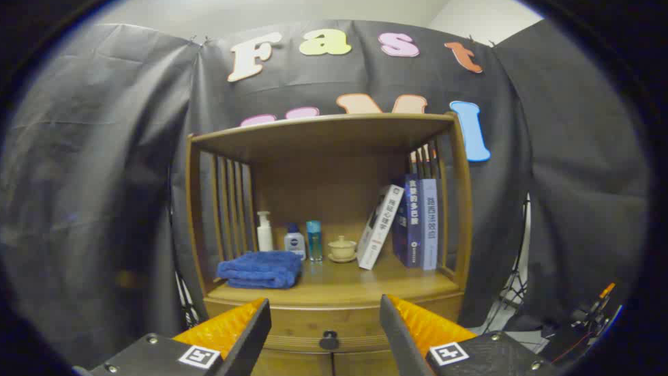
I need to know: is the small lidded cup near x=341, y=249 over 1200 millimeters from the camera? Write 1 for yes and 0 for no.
0
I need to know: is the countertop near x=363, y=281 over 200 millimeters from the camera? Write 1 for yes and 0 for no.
1
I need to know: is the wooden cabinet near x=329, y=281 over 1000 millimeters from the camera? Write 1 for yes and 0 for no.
0
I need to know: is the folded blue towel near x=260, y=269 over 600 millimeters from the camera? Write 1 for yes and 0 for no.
0
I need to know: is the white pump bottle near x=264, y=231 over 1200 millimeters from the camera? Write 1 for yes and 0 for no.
0
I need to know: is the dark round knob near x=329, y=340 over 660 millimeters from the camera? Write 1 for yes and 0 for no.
0
